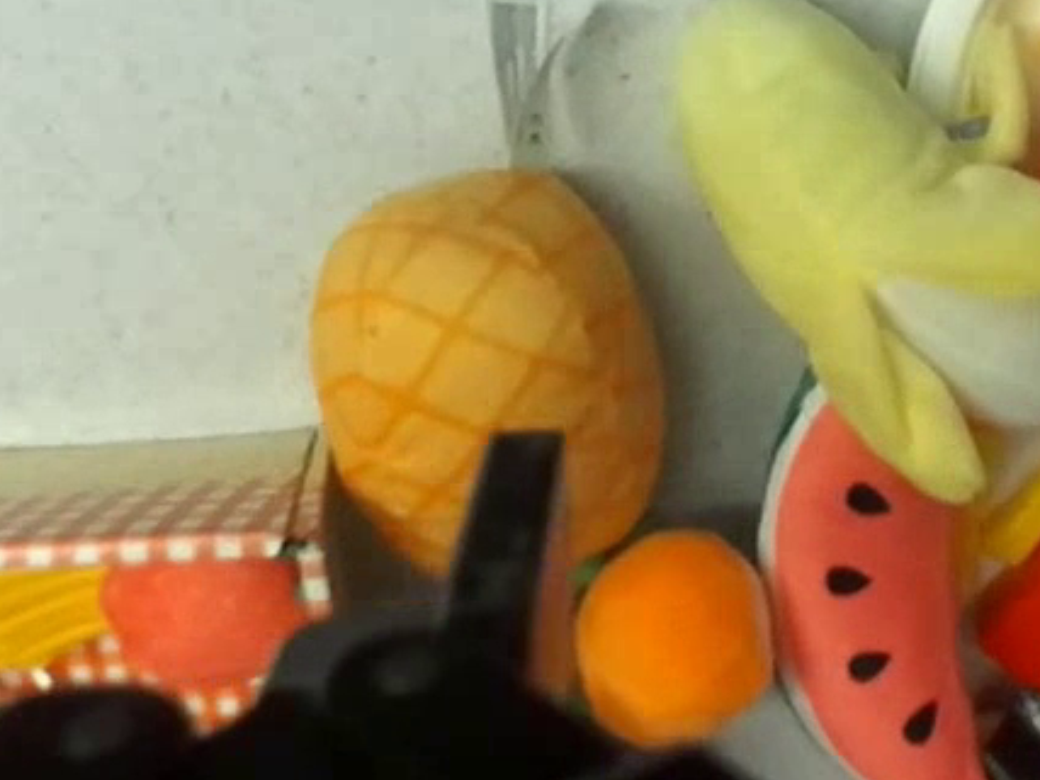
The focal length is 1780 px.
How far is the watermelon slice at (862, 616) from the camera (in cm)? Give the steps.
Real size ≈ 4.8 cm
Edges: (773, 628), (961, 603)
Size in the image = √((961 - 773)² + (628 - 603)²) = 190 px
Distance = focal length · real size / size in the image = 1780 · 4.8 / 190 = 45.0 cm
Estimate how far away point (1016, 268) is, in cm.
37.1
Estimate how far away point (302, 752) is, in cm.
11.3
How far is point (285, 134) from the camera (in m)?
0.458
